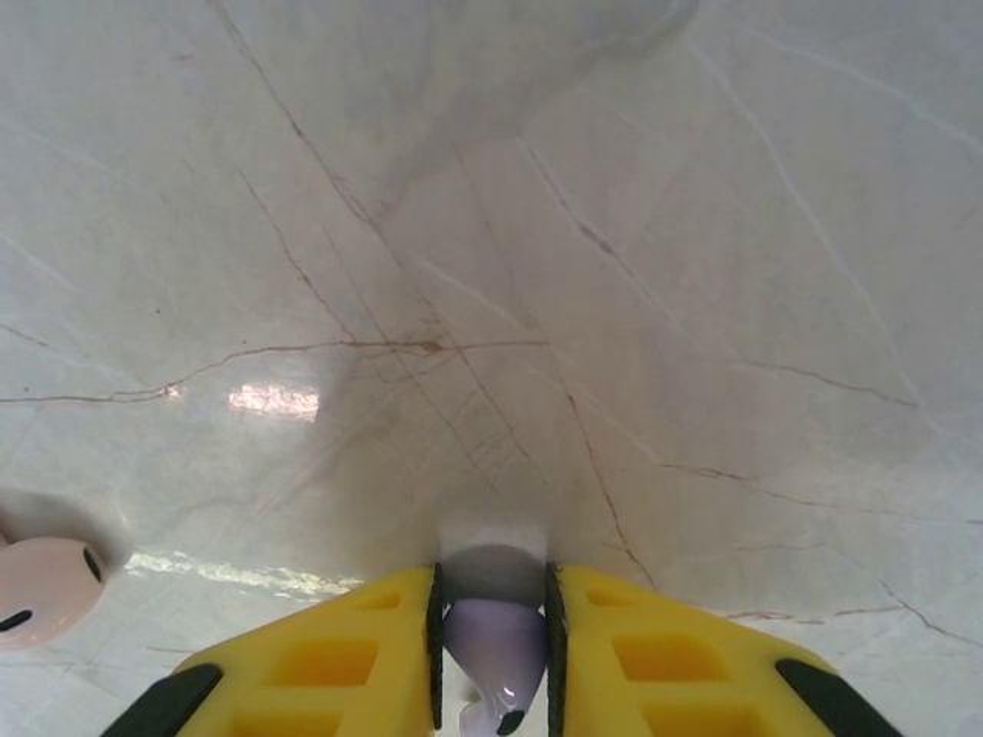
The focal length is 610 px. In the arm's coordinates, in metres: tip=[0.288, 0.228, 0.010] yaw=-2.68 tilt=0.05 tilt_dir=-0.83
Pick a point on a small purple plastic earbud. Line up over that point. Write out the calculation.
Small purple plastic earbud: pixel (495, 659)
Going straight down, the gripper lands at: (493, 598)
Offset right in the picture ~ 0.000 m
Offset up in the picture ~ -0.004 m
Picture right, in the arm's axes = (cos(yaw), sin(yaw)) = (cos(-2.68), sin(-2.68)) = (-0.895, -0.445)
Picture up, in the arm's axes = (-sin(yaw), cos(yaw)) = (0.445, -0.895)
Move = offset right * picture right + offset up * picture up = 0.000 * (-0.895, -0.445) + (-0.004) * (0.445, -0.895) = (-0.002, 0.004) m
Target = tip + move = (0.288, 0.228) + (-0.002, 0.004) = (0.286, 0.232) m
Length of the move = sqrt((-0.002)**2 + 0.004**2) = 0.004 m
Lined up to begin with (within 0.02 m)? 0.004 < 0.02, so yes
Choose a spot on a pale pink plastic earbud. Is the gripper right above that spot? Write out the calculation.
Pale pink plastic earbud: pixel (45, 590)
Going straight down, the gripper lands at: (493, 598)
Offset right in the picture ~ -0.063 m
Offset up in the picture ~ 0.009 m
Picture right, in the arm's axes = (cos(yaw), sin(yaw)) = (cos(-2.68), sin(-2.68)) = (-0.895, -0.445)
Picture up, in the arm's axes = (-sin(yaw), cos(yaw)) = (0.445, -0.895)
Move = offset right * picture right + offset up * picture up = -0.063 * (-0.895, -0.445) + 0.009 * (0.445, -0.895) = (0.060, 0.020) m
Target = tip + move = (0.288, 0.228) + (0.060, 0.020) = (0.348, 0.248) m
Length of the move = sqrt(0.060**2 + 0.020**2) = 0.063 m
Lined up (within 0.02 m)? 0.063 >= 0.02, so no
